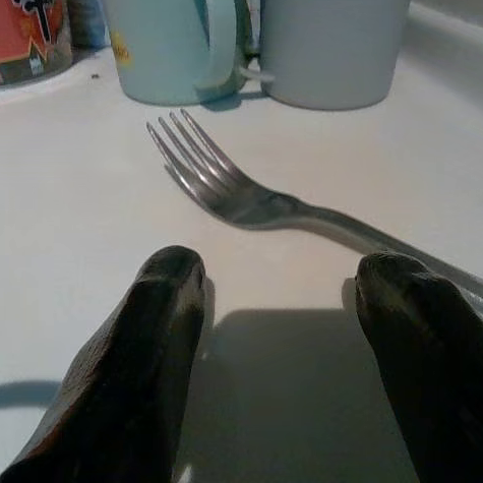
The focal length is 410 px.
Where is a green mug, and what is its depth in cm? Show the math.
Pixel: (180, 46)
Edges: (114, 50), (246, 50)
Span in pixels = 246 - 114 = 132 px
True span ~ 7.5 cm
Depth = focal length * true span / span in pixels = 410 * 7.5 / 132 = 23.3 cm
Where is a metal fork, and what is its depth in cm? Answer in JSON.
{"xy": [204, 172], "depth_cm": 16.9}
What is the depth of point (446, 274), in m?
0.12
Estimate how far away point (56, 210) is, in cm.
15.7
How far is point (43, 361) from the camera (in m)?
0.10
